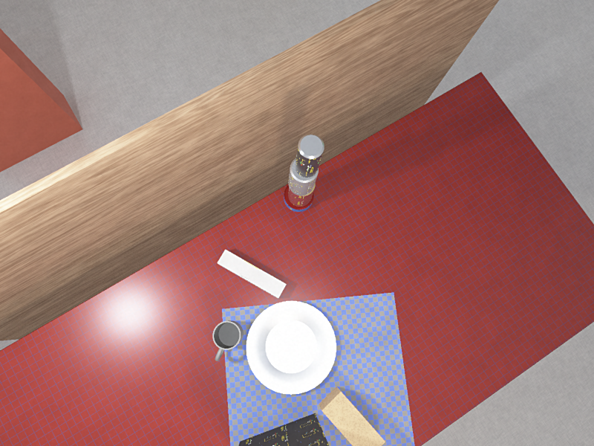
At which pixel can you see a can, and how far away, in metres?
[309, 155], 0.897 metres

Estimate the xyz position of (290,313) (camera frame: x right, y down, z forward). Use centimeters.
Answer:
(-1.7, 24.6, 122.7)

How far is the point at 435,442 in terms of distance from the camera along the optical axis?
6.238 ft

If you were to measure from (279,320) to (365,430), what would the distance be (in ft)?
1.14

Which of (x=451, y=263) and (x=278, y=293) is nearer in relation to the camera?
(x=278, y=293)

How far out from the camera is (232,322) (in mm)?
1123

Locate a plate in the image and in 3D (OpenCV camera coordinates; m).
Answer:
[291,347], at (-0.015, 0.336, 1.215)

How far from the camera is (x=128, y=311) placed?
47.93 inches

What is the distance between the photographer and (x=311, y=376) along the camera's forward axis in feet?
3.92

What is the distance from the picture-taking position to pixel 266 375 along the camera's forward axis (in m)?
1.19

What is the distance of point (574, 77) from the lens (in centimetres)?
228.8

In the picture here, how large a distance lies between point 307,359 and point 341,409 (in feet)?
0.52

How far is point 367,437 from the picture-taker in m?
1.11

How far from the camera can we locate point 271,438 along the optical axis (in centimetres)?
109.1

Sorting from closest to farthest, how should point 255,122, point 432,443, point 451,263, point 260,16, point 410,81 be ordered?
point 255,122 < point 451,263 < point 410,81 < point 432,443 < point 260,16

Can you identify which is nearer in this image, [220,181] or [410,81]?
[220,181]

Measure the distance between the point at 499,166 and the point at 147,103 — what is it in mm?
1585

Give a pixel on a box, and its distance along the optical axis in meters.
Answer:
(252, 273), 1.217 meters

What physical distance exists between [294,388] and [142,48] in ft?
5.89

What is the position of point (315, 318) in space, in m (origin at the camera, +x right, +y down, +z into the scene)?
(0.052, 0.260, 1.225)
